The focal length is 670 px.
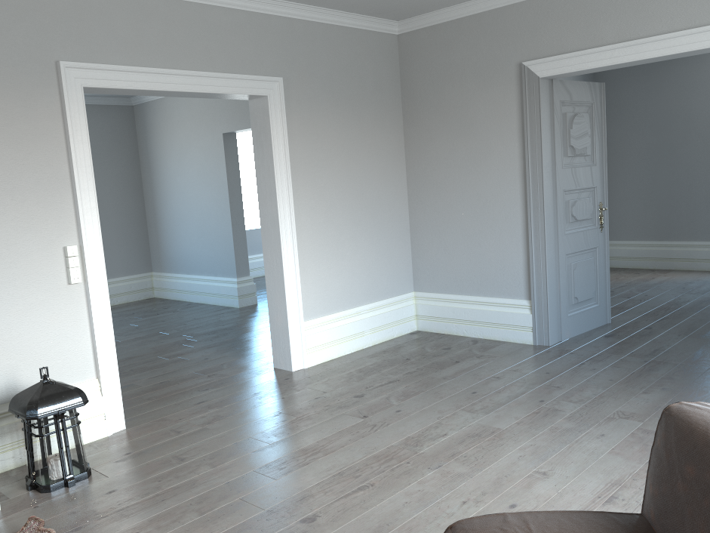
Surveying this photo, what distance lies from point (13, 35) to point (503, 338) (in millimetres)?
4084

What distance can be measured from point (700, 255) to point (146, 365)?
21.6 ft

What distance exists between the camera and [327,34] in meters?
5.29

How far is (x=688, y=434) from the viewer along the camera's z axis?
157 cm

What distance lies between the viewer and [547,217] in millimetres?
5196

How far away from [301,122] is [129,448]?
2.66 meters

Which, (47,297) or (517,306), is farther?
(517,306)

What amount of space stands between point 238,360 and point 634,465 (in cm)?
334

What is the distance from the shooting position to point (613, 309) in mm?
6422

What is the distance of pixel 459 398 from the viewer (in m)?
4.24

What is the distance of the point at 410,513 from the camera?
2.83m

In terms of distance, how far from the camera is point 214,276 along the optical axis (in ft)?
27.4

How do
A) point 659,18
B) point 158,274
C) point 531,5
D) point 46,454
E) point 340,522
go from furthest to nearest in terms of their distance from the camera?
point 158,274 → point 531,5 → point 659,18 → point 46,454 → point 340,522

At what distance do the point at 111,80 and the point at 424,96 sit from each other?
2766 millimetres

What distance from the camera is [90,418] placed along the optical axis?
3.94 metres

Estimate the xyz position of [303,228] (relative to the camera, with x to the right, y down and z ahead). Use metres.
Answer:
(-0.40, -0.29, 5.17)

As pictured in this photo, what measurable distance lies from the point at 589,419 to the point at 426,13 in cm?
355

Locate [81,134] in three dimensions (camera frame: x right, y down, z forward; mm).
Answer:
(-1585, -766, 3860)

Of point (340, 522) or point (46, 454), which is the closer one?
point (340, 522)

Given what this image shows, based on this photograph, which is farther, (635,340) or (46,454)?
(635,340)

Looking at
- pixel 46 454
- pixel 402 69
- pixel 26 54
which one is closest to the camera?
pixel 46 454

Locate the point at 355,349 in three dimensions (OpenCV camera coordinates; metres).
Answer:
(0.01, 0.69, 5.59)

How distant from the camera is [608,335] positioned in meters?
5.49
